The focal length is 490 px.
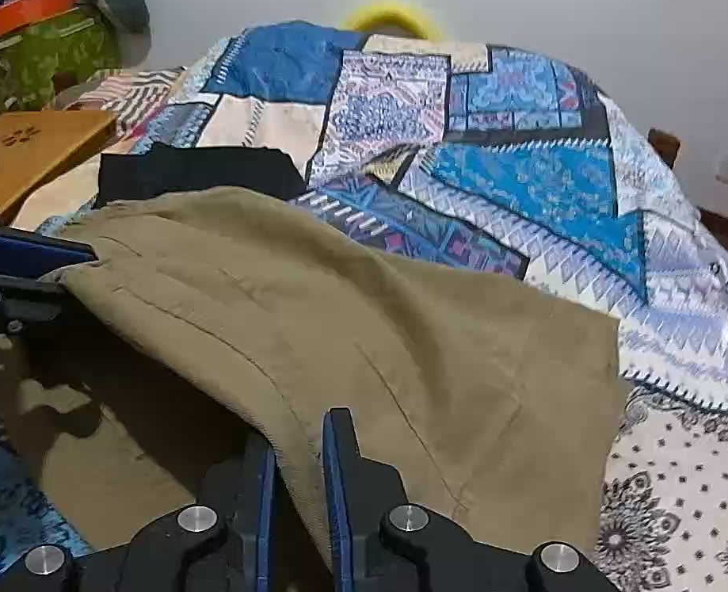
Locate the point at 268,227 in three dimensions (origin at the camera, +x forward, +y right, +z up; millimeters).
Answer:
(265, -52, 38)

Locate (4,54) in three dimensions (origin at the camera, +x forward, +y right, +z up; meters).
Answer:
(1.098, -1.099, 0.788)

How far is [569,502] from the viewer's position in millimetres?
212

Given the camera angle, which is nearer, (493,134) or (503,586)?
(503,586)

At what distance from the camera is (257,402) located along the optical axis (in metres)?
0.12

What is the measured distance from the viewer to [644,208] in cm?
46.8

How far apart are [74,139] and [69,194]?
24.7 centimetres

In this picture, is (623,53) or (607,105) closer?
(607,105)

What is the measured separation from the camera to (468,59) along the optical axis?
69.4 cm

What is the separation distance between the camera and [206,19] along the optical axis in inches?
56.18

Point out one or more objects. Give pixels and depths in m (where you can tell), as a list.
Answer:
- pants [388, 320]
- wooden lap table [32, 146]: 0.661 m

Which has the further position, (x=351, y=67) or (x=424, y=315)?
(x=351, y=67)

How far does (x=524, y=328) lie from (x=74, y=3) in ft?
5.60

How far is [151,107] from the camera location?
0.89m

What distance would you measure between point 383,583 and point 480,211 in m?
0.36

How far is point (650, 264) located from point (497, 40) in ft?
3.81

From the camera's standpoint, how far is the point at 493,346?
0.30m

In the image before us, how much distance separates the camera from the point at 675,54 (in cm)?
119.6
